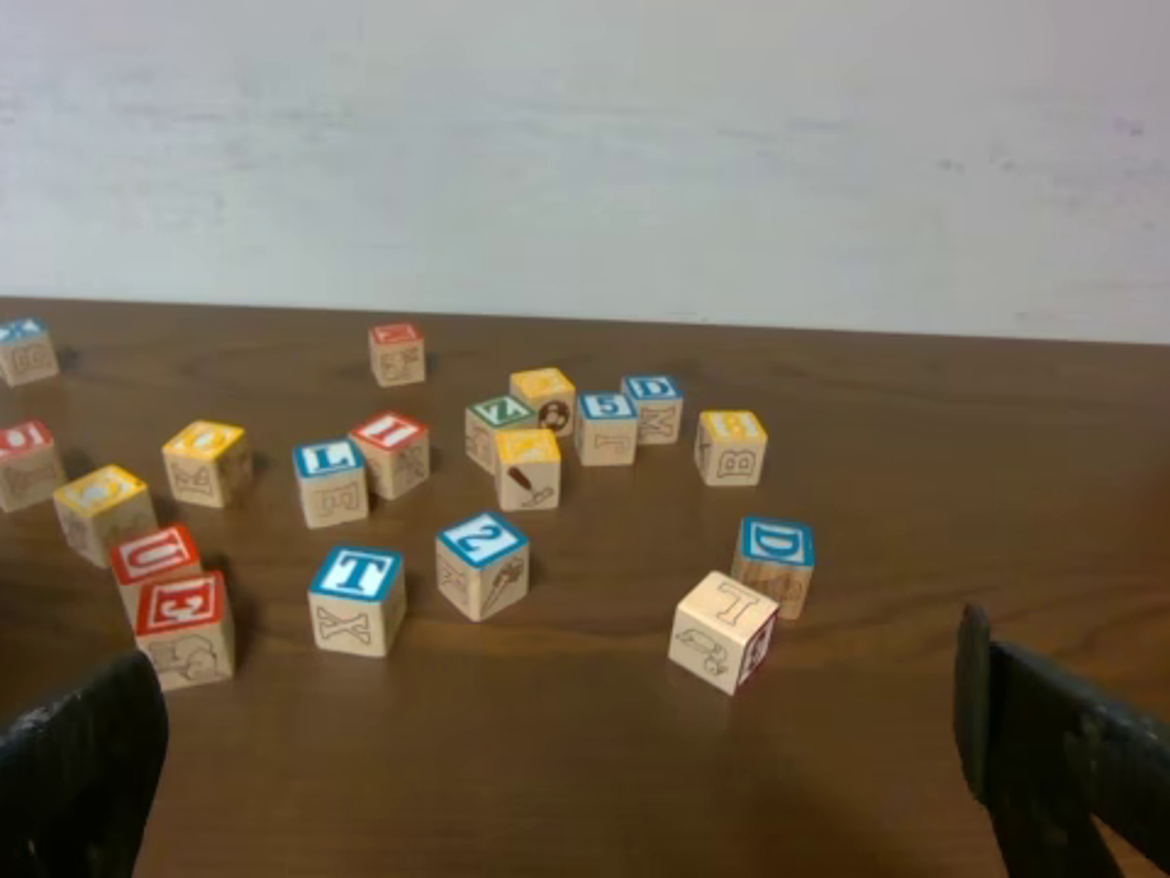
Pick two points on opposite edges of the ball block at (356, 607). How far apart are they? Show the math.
Actual size: about 4.1 cm
Endpoints: (351, 651), (363, 547)
Size in pixels = sqrt((363 - 351)^2 + (651 - 547)^2) = 105 px
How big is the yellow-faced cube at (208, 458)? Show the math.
Actual size: about 4.2 cm
Endpoints: (208, 423), (208, 506)
Size in pixels = 506 - 423 = 83 px
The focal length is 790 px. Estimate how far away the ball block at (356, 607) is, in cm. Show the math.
Depth = focal length * actual size / size in pixels = 790 * 4.1 / 105 = 30.8 cm
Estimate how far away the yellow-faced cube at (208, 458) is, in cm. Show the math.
Depth = focal length * actual size / size in pixels = 790 * 4.2 / 83 = 40.0 cm
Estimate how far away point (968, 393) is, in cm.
54.8
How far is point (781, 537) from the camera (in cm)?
34.7
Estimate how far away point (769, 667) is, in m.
0.326
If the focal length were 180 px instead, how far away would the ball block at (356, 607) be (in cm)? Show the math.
Depth = focal length * actual size / size in pixels = 180 * 4.1 / 105 = 7.0 cm
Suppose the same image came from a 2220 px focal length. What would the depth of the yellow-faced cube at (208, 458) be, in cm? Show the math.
Depth = focal length * actual size / size in pixels = 2220 * 4.2 / 83 = 112.3 cm
